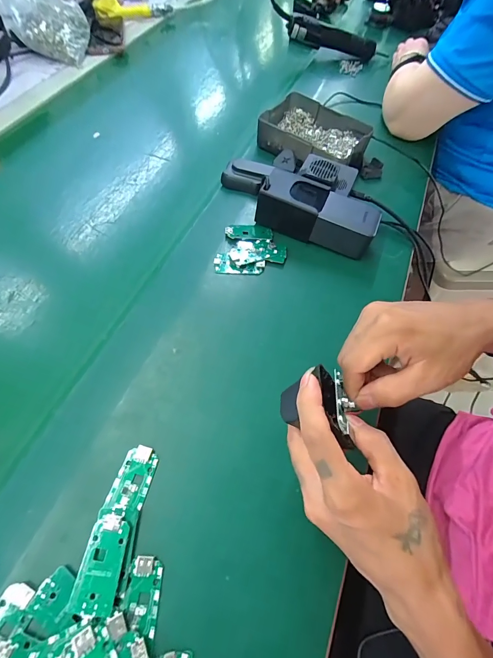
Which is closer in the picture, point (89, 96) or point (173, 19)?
point (89, 96)

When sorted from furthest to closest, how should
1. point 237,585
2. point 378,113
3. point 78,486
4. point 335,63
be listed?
point 335,63 > point 378,113 > point 78,486 > point 237,585

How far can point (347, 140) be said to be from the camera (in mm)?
530

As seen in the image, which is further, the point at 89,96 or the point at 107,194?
the point at 89,96

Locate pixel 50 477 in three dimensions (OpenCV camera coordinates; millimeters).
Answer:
(-176, 133, 304)

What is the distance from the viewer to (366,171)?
51.0cm

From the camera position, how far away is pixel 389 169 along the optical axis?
0.52 metres

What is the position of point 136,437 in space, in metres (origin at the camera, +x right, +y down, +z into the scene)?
(-0.104, 0.102, 0.317)

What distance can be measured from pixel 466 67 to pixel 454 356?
1.583 ft

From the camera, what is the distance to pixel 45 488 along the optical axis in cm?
30.0

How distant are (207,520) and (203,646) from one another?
0.263 ft

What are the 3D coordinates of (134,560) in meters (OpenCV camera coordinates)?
(-0.090, 0.186, 0.272)

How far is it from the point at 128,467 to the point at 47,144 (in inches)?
30.22

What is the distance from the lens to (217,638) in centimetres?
25.3

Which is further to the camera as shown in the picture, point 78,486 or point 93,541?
point 78,486

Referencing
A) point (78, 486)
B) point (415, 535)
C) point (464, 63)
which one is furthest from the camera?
point (464, 63)

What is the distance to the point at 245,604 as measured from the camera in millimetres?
262

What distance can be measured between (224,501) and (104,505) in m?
0.10

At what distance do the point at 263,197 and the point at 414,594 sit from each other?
401 mm

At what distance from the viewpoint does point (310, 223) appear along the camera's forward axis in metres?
0.42

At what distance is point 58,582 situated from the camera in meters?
0.26

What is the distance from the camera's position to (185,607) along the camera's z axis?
26.1 cm

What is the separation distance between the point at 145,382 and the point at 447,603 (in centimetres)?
29.0
